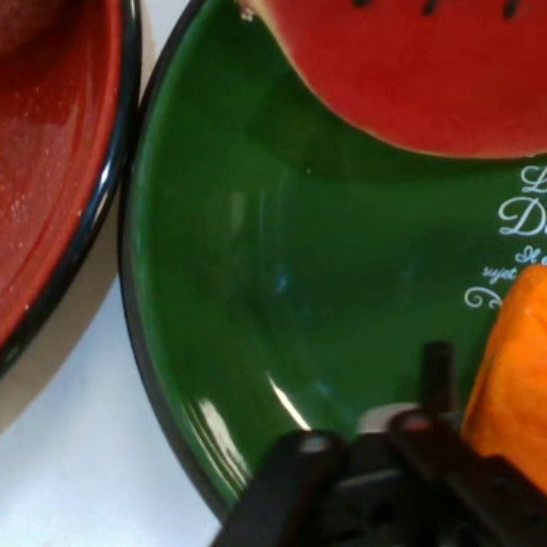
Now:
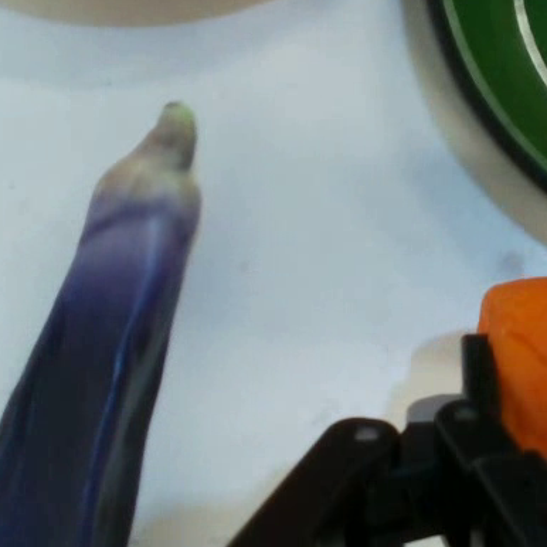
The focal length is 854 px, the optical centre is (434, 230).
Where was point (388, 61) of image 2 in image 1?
[160, 471]
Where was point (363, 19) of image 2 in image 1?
[113, 425]
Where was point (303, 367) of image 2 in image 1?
out of view
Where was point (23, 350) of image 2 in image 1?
out of view
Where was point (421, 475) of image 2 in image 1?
moved
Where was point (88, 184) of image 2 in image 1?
out of view
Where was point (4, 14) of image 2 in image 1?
out of view
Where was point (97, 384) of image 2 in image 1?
out of view
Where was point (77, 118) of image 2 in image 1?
out of view
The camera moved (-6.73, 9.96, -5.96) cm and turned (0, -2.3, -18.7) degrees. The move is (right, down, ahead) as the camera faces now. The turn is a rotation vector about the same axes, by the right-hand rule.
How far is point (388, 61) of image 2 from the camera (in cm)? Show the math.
Same point in image 1: (160, 471)
Lens distortion: small
With the camera's turn undone = (160, 471) rotated by (0, 2.3, 18.7) degrees = (135, 374)
Parallax in y = 374 - 61 = 313 px
Pixels from centre = 374 - 230 = 144 px
Depth = (focal length * move down - pixels from centre * move ahead) / parallax = (854 * 9.96 - 144 * (-5.96)) / 313 = (8505.84 - (-858.24)) / 313 = 9364.08 / 313 = 29.9 cm
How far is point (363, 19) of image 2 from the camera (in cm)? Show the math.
Same point in image 1: (113, 425)
Lens distortion: small
With the camera's turn undone = (113, 425) rotated by (0, 2.3, 18.7) degrees = (106, 316)
Parallax in y = 316 - 19 = 297 px
Pixels from centre = 316 - 230 = 86 px
Depth = (focal length * move down - pixels from centre * move ahead) / parallax = (854 * 9.96 - 86 * (-5.96)) / 297 = (8505.84 - (-512.56)) / 297 = 9018.4 / 297 = 30.4 cm
